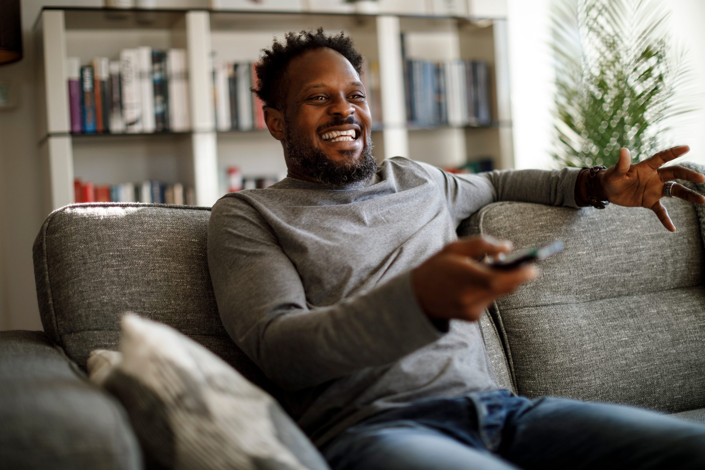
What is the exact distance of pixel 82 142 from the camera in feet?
9.54

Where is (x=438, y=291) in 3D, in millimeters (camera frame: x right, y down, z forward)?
(111, 73, 799)

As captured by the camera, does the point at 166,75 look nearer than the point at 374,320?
No

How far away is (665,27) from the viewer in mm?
2951

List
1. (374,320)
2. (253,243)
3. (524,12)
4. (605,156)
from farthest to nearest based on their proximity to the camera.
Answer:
(524,12)
(605,156)
(253,243)
(374,320)

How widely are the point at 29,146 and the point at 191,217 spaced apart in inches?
74.2

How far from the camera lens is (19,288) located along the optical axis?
284 cm

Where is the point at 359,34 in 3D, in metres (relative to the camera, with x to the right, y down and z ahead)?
(0.04, -1.04, 3.25)

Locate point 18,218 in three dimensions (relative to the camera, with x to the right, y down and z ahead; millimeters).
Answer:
(-1523, -76, 2840)

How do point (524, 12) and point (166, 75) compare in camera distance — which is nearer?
point (166, 75)

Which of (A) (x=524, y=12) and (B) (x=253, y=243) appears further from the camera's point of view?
(A) (x=524, y=12)

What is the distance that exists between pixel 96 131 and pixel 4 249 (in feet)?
2.28

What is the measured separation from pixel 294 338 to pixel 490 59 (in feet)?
8.97

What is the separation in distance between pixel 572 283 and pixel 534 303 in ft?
0.39

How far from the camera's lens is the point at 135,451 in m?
0.68

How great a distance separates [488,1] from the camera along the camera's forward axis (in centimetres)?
326

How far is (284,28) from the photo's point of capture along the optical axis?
10.3ft

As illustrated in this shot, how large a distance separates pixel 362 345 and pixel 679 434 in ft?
1.55

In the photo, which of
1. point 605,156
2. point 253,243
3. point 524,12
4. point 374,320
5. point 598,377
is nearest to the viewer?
point 374,320

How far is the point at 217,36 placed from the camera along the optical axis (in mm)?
3123

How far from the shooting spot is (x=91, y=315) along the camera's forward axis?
3.97 feet

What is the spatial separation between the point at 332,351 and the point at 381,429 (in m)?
0.15

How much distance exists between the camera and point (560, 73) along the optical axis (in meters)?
2.99
